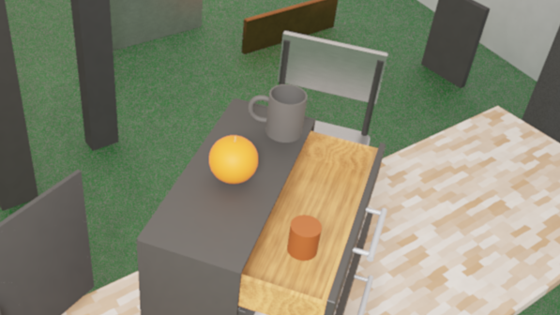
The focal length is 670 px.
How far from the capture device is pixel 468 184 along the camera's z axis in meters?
1.904

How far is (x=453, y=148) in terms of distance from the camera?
79.89 inches

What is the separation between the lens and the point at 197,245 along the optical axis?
39.99 inches

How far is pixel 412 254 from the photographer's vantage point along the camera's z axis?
166.7 centimetres

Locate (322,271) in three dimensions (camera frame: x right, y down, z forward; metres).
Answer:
(0.070, 0.189, 1.114)

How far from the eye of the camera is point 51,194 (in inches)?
43.95

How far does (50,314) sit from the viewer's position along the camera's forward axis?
1.260 m

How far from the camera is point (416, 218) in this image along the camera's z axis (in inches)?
69.66

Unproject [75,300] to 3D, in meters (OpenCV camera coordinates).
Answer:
(-0.409, 0.286, 1.316)

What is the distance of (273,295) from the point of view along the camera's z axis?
1.004 metres

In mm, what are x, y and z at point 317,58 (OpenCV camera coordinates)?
(150, -398, 2695)

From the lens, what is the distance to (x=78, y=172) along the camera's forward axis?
1157 millimetres
